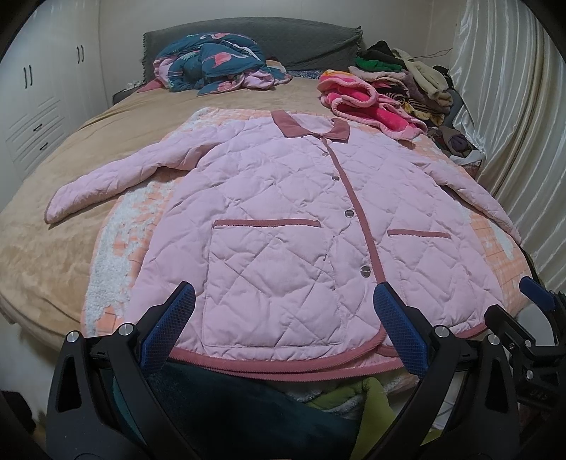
- the spot at (362, 236) distance from viewpoint: 0.292 m.
- closer one (the spot at (385, 203), the spot at (333, 170)): The spot at (385, 203).
- the spot at (372, 275) camera depth: 0.255 m.
- viewer distance to the spot at (216, 64): 0.967 m.
- the spot at (377, 79) or the spot at (361, 345) farther away: The spot at (377, 79).
- dist the spot at (361, 345) to the spot at (362, 236): 0.149 m.
- the spot at (385, 203) ↔ the spot at (333, 170) distance: 0.124 m.
- distance between the spot at (372, 275) and the spot at (377, 79): 1.772 m.
